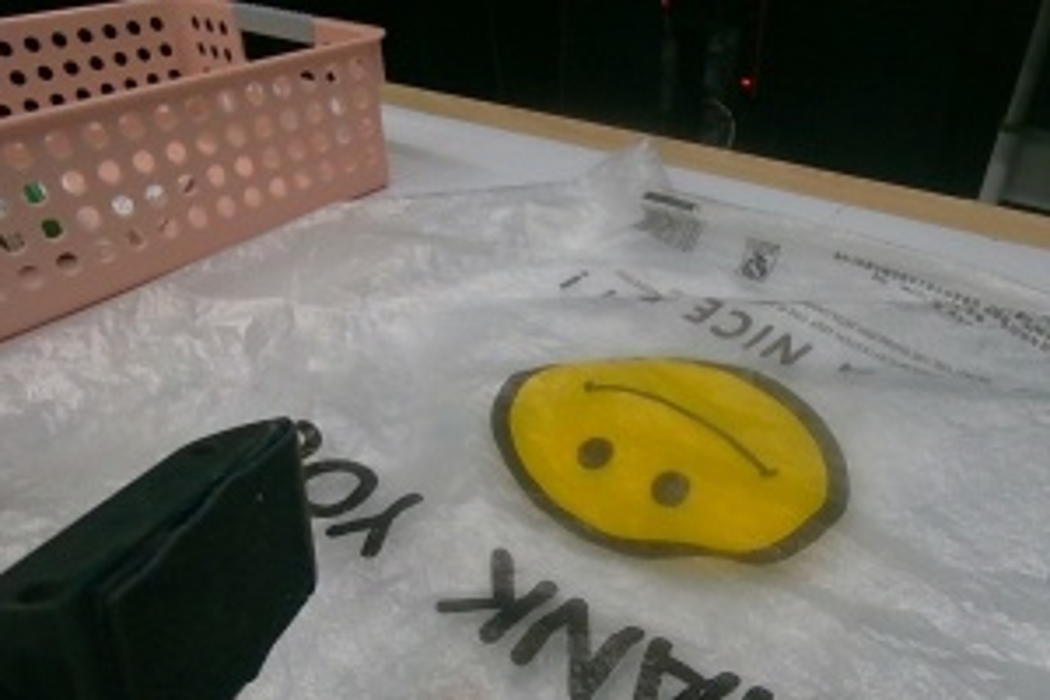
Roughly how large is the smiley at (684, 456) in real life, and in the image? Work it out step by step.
True size: about 11.0 cm
Opposite edges: (500, 449), (839, 463)
Size in the image = sqrt((839 - 500)^2 + (463 - 449)^2) = 339 px
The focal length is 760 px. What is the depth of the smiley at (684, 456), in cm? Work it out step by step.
Distance from the camera = focal length * true size / size in the image = 760 * 11.0 / 339 = 24.7 cm
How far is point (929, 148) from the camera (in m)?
1.69
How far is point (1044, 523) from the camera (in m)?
0.22
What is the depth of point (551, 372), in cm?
28.2
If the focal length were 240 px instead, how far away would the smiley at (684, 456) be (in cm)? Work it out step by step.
Distance from the camera = focal length * true size / size in the image = 240 * 11.0 / 339 = 7.8 cm
